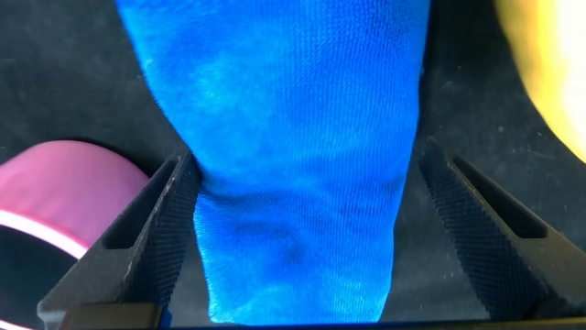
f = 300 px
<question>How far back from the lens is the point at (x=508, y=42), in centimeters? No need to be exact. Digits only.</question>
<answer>11</answer>
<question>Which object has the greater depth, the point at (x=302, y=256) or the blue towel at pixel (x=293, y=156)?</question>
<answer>point at (x=302, y=256)</answer>
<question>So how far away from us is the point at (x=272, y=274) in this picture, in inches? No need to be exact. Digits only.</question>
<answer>5</answer>
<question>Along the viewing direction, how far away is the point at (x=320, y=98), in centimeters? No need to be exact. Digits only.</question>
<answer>9</answer>
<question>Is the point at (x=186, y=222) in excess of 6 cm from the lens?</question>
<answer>yes</answer>
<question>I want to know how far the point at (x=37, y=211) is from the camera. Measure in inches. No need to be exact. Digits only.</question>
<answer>4</answer>
